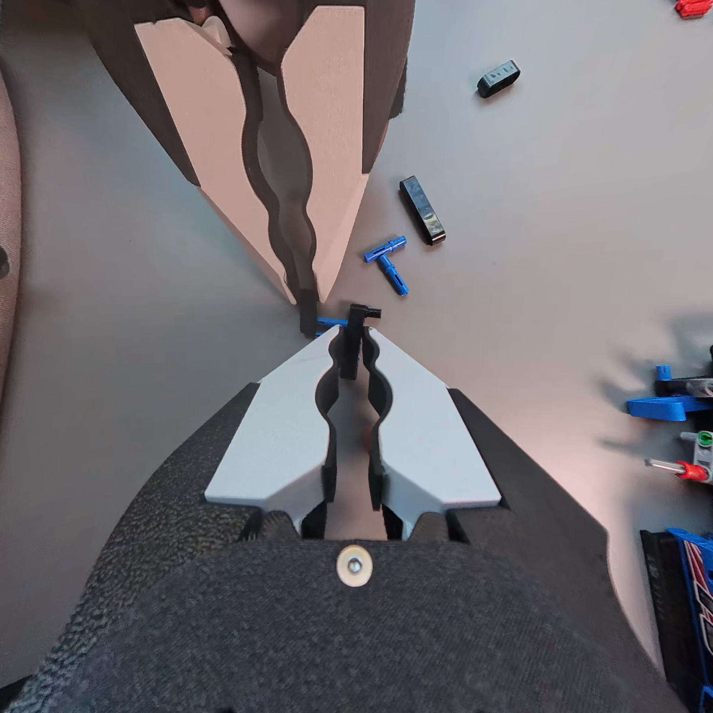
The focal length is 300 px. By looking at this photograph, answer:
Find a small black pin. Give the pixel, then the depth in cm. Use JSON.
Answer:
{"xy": [372, 312], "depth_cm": 15.5}

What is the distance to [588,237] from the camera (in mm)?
164

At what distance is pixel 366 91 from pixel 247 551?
0.413 feet

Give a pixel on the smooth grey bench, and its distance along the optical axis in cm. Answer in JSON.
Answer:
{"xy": [540, 231], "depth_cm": 16.4}

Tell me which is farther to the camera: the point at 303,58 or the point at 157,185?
the point at 157,185

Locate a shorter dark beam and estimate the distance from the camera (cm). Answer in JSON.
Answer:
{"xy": [498, 79], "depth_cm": 16.4}

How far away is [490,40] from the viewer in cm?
17.5

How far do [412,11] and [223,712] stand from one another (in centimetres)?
15.0

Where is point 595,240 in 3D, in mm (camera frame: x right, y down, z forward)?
(131, -64, 164)

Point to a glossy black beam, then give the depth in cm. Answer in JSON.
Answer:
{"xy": [422, 210], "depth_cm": 15.7}

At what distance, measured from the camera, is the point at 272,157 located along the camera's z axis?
0.168 meters

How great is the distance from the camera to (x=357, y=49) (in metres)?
0.088

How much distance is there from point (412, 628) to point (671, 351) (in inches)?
7.86

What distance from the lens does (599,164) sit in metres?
0.168

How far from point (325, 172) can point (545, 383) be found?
0.145 metres

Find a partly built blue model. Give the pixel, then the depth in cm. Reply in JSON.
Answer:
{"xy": [663, 407], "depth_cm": 13.5}

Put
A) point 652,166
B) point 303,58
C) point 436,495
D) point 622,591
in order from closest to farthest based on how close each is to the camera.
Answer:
point 436,495 < point 303,58 < point 622,591 < point 652,166

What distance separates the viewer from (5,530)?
148 millimetres

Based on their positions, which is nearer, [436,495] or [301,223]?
[436,495]

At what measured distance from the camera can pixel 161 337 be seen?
158 millimetres

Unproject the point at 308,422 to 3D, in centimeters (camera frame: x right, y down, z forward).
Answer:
(-1.3, 1.8, 8.2)

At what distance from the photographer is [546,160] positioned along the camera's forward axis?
168 millimetres
